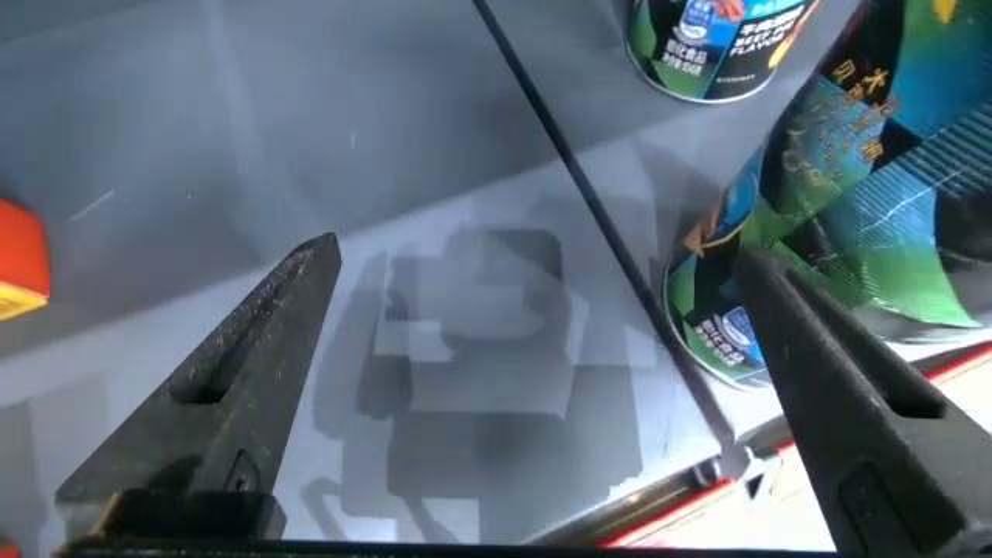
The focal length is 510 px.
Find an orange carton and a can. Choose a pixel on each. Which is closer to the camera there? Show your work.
Orange carton: pixel (25, 276), depth ≈ 17.5 cm
Can: pixel (707, 45), depth ≈ 19.6 cm
Compare the depths: 17.5 < 19.6
Answer: orange carton
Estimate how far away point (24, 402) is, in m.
0.17
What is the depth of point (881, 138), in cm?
8.7
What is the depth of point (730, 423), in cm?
16.9
